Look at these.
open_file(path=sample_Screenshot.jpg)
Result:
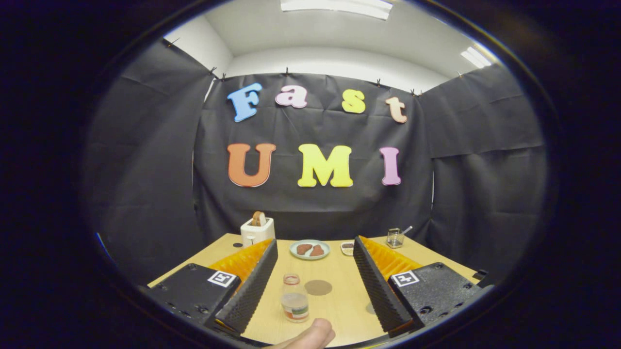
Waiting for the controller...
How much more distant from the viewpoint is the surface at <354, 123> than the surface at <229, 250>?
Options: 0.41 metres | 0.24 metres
0.41 metres
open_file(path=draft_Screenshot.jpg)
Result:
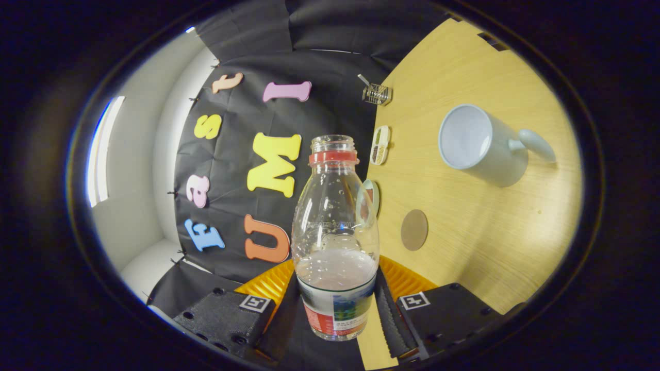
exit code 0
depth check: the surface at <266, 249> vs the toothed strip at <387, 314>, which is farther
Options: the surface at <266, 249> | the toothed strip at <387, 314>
the surface at <266, 249>
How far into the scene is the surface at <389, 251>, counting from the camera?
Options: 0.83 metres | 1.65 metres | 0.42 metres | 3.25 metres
0.42 metres
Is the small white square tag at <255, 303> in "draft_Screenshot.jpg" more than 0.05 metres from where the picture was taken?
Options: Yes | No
Yes
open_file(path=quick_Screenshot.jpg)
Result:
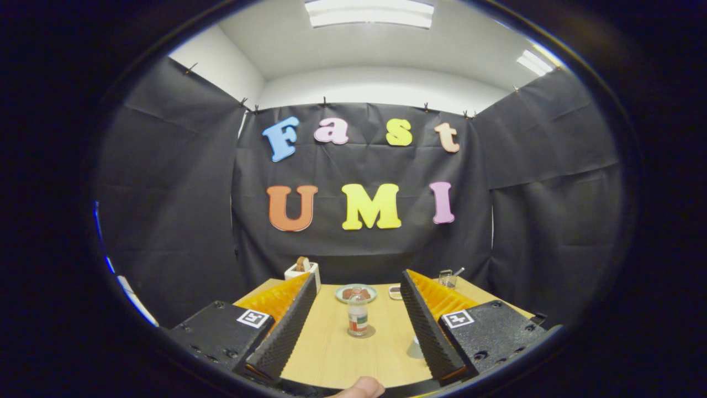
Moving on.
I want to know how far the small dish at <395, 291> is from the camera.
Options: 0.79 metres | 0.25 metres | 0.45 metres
0.79 metres
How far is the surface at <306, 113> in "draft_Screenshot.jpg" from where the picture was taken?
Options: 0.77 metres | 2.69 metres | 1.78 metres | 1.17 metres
0.77 metres
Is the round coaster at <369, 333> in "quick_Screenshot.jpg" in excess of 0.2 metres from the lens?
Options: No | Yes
Yes
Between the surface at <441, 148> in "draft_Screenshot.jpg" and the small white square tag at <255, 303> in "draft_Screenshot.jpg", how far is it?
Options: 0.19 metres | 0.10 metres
0.19 metres
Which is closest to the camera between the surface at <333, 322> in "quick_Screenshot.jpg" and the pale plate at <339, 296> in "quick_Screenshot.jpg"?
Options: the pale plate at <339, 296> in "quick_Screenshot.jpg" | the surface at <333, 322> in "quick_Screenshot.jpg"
the surface at <333, 322> in "quick_Screenshot.jpg"
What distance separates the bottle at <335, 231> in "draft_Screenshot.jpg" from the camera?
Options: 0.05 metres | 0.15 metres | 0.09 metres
0.09 metres
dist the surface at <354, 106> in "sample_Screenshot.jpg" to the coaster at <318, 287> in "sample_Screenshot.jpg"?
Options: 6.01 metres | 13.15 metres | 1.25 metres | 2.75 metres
1.25 metres
